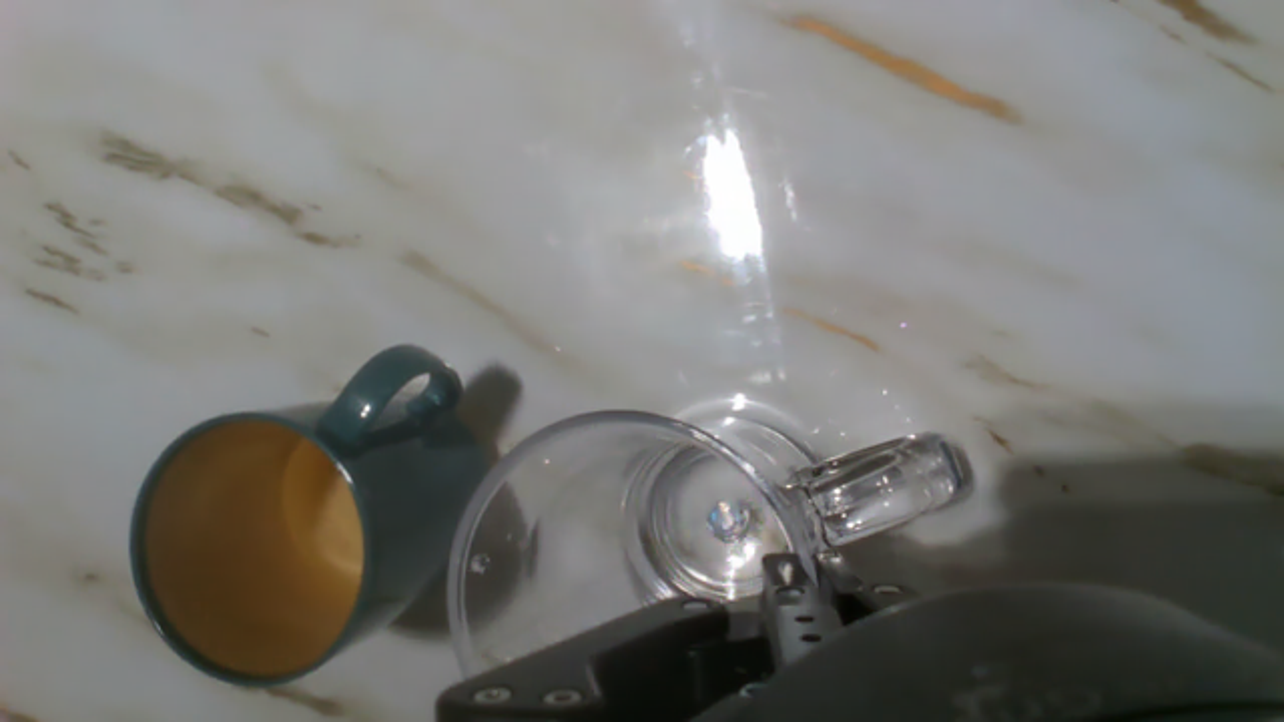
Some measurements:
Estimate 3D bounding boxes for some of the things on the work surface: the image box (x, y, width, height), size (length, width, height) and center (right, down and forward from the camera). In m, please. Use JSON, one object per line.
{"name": "green ceramic mug", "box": [130, 345, 358, 339], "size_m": [0.101, 0.081, 0.106], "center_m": [-0.099, 0.051, 0.324]}

